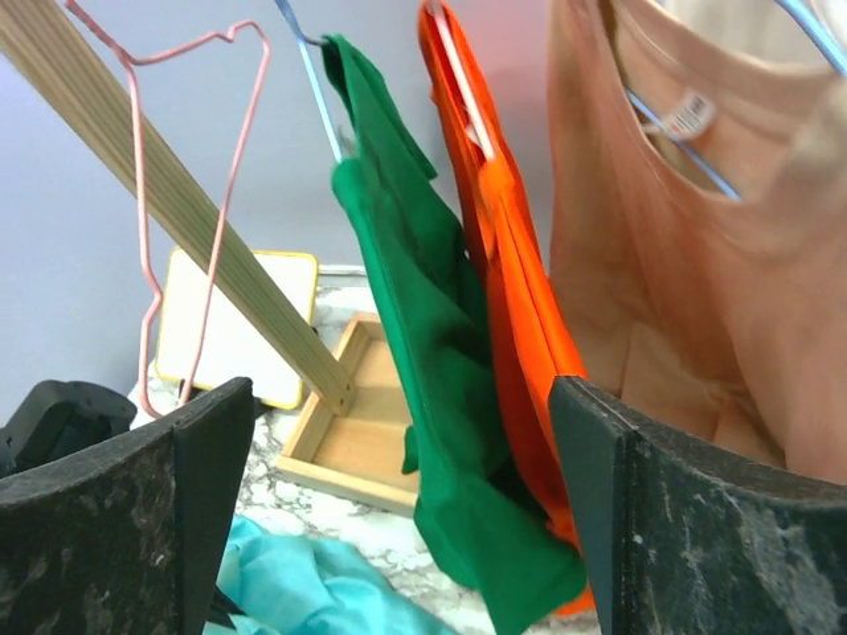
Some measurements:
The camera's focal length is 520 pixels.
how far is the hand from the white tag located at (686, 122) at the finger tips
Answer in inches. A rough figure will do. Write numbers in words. eight inches
